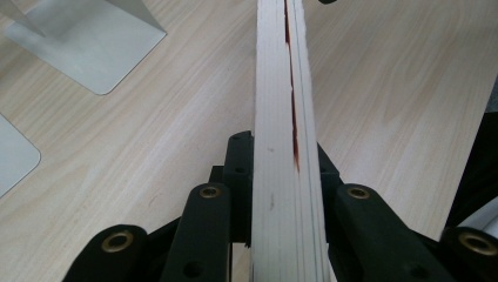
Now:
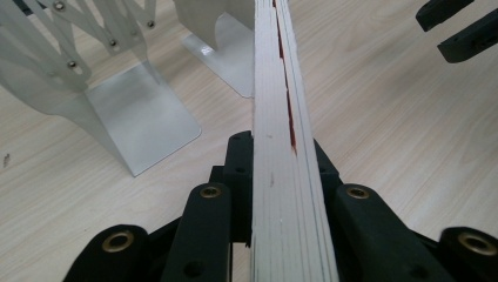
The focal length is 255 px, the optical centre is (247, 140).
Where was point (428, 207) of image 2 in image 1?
hidden
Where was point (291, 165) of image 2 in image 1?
moved
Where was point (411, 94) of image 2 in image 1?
[318, 46]
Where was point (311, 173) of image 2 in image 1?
moved
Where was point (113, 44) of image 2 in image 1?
out of view
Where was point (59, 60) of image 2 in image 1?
out of view
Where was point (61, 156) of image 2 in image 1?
out of view
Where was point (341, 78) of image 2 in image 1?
[229, 42]
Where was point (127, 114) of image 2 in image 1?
out of view
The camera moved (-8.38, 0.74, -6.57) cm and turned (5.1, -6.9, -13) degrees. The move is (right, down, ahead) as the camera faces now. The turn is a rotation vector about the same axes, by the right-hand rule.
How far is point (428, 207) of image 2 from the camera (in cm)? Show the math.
Same point in image 1: hidden, so can't triangulate
Depth ≈ 23.5 cm
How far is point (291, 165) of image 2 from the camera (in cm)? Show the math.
Same point in image 1: it moved, so can't triangulate
Depth ≈ 7.8 cm
